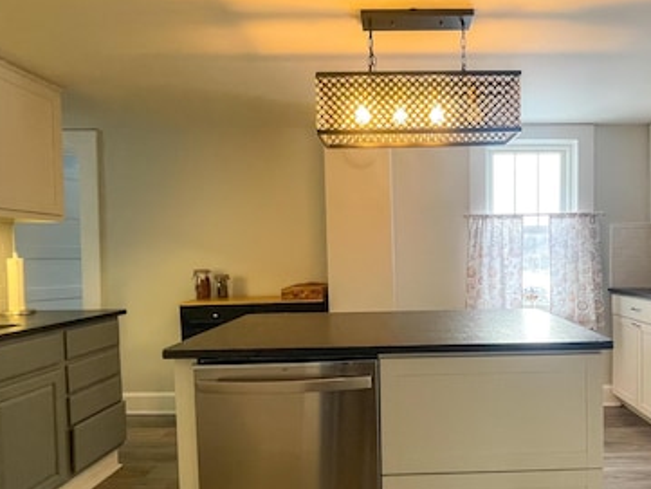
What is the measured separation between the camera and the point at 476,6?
2.07 m

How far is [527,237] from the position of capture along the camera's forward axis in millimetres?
3814

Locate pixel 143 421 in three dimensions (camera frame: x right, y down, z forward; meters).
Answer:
(-1.32, 1.33, 4.09)

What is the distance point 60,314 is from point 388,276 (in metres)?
2.01

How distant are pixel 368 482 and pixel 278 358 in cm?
53

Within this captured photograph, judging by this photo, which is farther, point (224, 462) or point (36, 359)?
point (36, 359)

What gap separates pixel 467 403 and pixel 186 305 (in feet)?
8.24

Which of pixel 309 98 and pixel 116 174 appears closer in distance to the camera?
pixel 309 98

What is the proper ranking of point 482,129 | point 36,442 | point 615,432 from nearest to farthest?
point 482,129
point 36,442
point 615,432

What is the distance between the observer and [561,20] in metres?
2.14

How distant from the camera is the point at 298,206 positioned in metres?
4.13

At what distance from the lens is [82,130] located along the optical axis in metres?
4.26

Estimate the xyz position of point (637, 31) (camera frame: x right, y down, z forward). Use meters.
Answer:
(1.40, -0.95, 2.20)

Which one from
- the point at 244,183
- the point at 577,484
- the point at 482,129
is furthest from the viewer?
the point at 244,183

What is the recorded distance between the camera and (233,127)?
4150 millimetres

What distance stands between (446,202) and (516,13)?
190 centimetres

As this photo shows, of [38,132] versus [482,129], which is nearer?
[482,129]

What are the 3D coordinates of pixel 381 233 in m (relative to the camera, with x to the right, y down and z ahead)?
(0.43, -0.07, 3.77)

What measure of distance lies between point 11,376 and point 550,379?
86.1 inches

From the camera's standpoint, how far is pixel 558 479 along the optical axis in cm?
167

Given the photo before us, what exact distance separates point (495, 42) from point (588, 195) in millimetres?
1921

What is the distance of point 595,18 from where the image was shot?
6.89 feet

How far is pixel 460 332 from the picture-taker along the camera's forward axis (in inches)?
75.6
